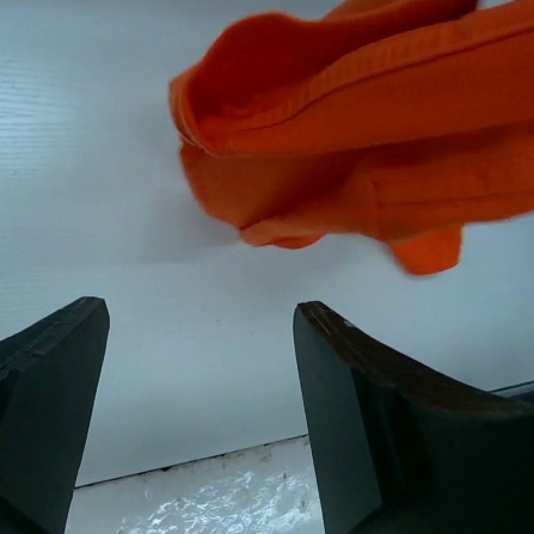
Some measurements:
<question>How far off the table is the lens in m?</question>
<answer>0.393</answer>
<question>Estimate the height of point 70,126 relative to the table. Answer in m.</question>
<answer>0.000</answer>
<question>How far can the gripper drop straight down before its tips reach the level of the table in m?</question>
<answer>0.252</answer>
